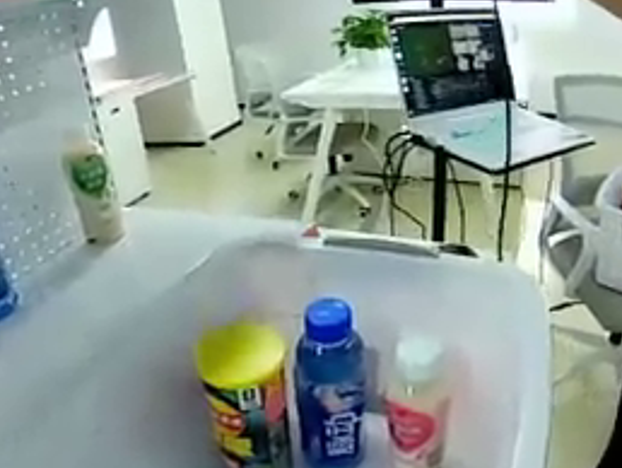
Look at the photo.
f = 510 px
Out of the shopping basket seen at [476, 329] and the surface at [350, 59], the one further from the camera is the surface at [350, 59].
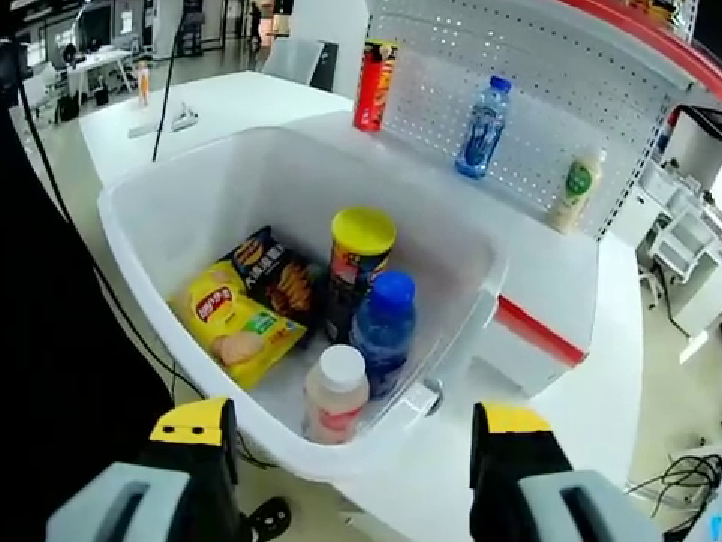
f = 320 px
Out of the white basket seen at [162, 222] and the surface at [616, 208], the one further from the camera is the surface at [616, 208].
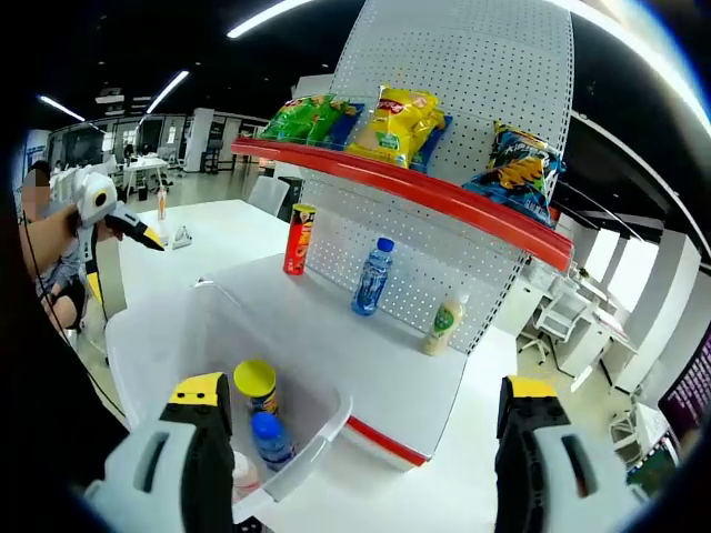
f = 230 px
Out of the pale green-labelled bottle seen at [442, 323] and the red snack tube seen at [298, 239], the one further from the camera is the red snack tube.
